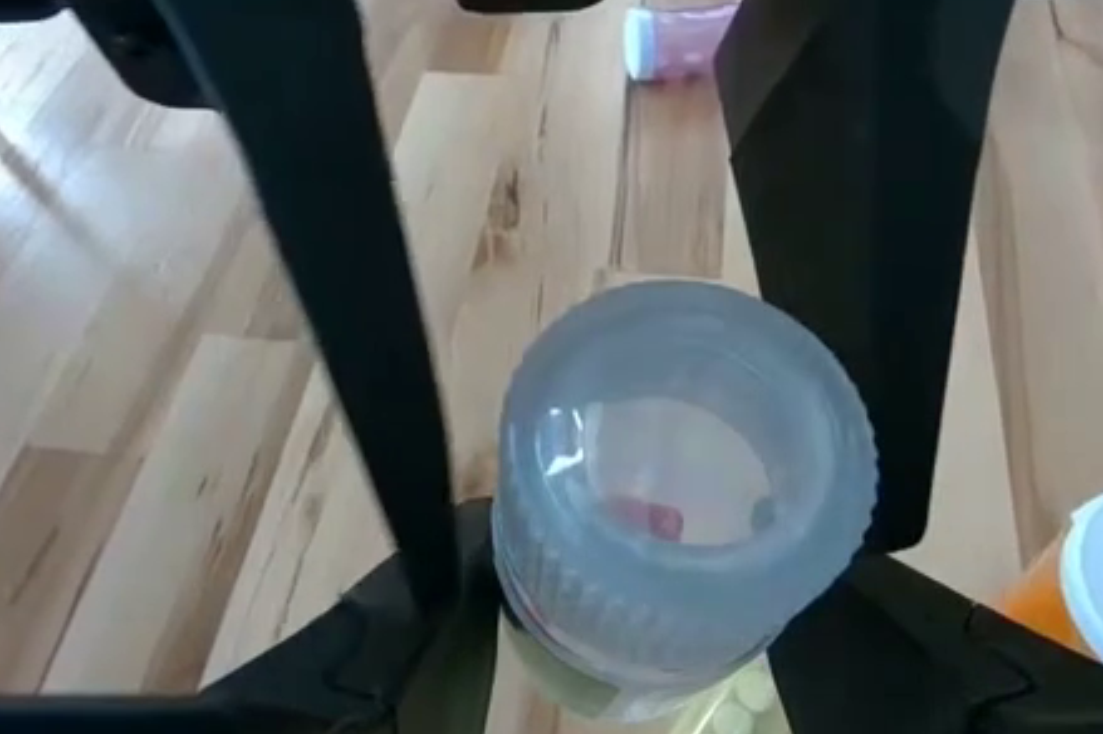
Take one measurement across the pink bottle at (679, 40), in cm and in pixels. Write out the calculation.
True size ≈ 2.4 cm
Endpoints: (678, 11), (682, 76)
Size in pixels = √((682 − 678)² + (76 − 11)²) = 65 px
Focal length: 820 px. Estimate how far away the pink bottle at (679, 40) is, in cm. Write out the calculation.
Distance = focal length × true size ÷ size in pixels = 820 × 2.4 ÷ 65 = 30.3 cm
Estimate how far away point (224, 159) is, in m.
0.327
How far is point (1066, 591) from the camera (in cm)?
16.0
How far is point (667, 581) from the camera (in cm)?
7.4
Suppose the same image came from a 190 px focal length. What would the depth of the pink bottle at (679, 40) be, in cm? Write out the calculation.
Distance = focal length × true size ÷ size in pixels = 190 × 2.4 ÷ 65 = 7.0 cm
